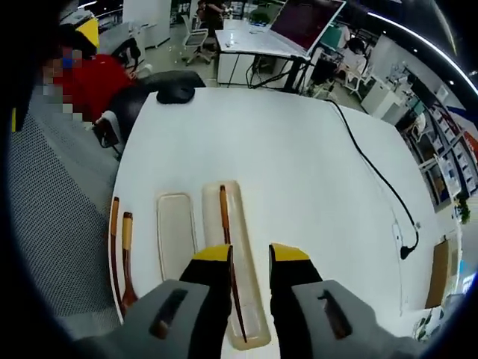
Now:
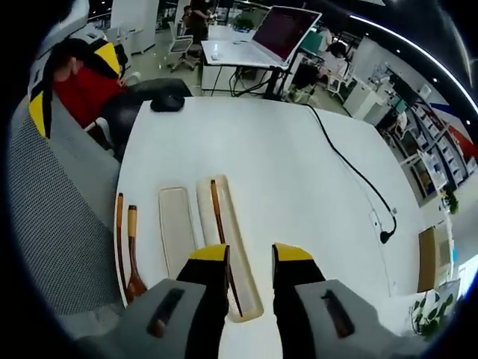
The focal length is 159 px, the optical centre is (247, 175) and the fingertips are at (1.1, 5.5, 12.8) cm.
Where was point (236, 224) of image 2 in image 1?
[246, 239]
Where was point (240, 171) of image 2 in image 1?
[254, 173]
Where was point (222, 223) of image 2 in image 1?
[230, 236]
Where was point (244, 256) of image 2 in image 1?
[253, 274]
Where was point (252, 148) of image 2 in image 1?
[270, 147]
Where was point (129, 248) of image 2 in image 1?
[123, 261]
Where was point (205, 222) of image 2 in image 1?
[210, 236]
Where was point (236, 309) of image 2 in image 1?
[239, 330]
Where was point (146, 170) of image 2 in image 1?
[146, 171]
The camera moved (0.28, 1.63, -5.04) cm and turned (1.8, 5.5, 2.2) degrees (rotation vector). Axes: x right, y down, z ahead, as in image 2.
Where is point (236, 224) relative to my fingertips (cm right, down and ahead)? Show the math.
Same point in image 1: (246, 239)
Lens distortion: too large to triangulate
Depth ~ 23.9 cm
Right of the camera ~ -1.7 cm
Down from the camera ~ 7.6 cm
From the fingertips = (right, down, depth) - fingertips = (-1.7, 7.6, 23.9) - (1.1, 5.5, 12.8) = (-2.8, 2.1, 11.1) cm
Is that point where the fingertips would close? no
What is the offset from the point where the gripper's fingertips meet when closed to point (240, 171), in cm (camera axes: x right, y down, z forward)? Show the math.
Same point in image 1: (254, 173)
Lens distortion: small
Corrected for the turn = (254, 173) rotated by (-1.8, -5.5, -2.2) degrees = (239, 178)
Disparity in y = 178 - 171 = 7 px, too small to triangulate
Depth ~ 30.9 cm
Right of the camera ~ -1.2 cm
Down from the camera ~ -0.7 cm
From the fingertips = (right, down, depth) - fingertips = (-1.2, -0.7, 30.9) - (1.1, 5.5, 12.8) = (-2.3, -6.2, 18.1) cm
Is that point where the fingertips would close? no
